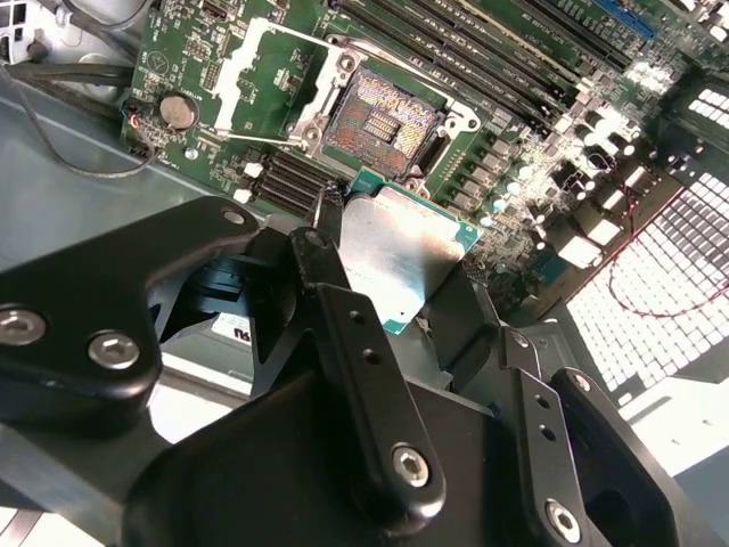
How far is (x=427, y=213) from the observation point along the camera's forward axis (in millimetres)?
141

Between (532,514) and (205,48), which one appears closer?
(532,514)

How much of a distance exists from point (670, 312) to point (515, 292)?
4.73 inches

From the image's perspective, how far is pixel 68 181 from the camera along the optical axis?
0.802 feet

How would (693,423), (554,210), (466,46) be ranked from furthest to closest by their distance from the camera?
(693,423) → (554,210) → (466,46)

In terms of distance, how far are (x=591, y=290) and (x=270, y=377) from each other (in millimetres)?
254

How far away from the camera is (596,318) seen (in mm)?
277

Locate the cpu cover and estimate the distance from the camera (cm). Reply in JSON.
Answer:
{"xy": [230, 71], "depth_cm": 26.0}

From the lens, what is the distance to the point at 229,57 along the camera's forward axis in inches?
10.04

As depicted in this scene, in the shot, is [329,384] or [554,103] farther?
[554,103]

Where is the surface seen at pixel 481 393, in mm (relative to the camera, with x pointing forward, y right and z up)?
(109, 29, -30)

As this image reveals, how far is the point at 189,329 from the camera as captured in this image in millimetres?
101

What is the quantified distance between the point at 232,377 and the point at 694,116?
0.279 meters

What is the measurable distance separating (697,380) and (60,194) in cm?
32.3

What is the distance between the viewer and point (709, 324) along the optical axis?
0.211 metres

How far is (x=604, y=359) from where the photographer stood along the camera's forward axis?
0.258 metres

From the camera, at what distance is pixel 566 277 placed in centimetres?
31.4

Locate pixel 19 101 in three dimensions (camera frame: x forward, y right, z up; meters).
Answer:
(0.264, -0.203, 0.100)
